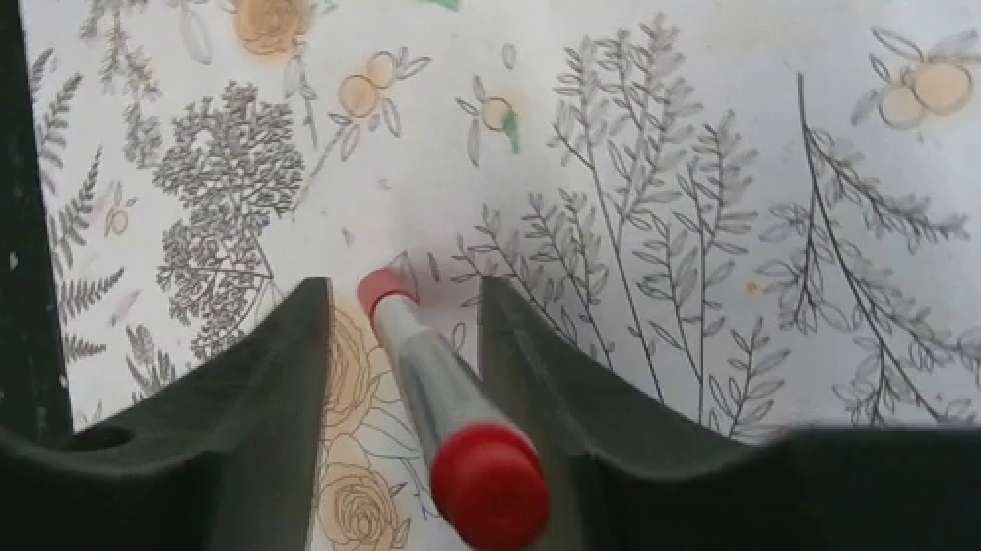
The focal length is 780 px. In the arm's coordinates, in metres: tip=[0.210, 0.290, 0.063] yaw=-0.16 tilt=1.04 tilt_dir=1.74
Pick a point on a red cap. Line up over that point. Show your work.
Red cap: at (487, 487)
Where the gripper would land: (497, 286)
Gap right in the image ≈ 0.045 m
Gap up in the image ≈ -0.014 m
Image right, in the arm's axes = (cos(yaw), sin(yaw)) = (cos(-0.16), sin(-0.16)) = (0.987, -0.159)
Image up, in the arm's axes = (-sin(yaw), cos(yaw)) = (0.159, 0.987)
Move = gap right * image right + gap up * image up = 0.045 * (0.987, -0.159) + (-0.014) * (0.159, 0.987) = (0.042, -0.021) m
Goal = tip + move = (0.210, 0.290) + (0.042, -0.021) = (0.252, 0.269) m
Length of the move = sqrt(0.042^2 + (-0.021)^2) = 0.047 m
Lined up before moving (within 0.02 m)? 0.047 >= 0.02, so no
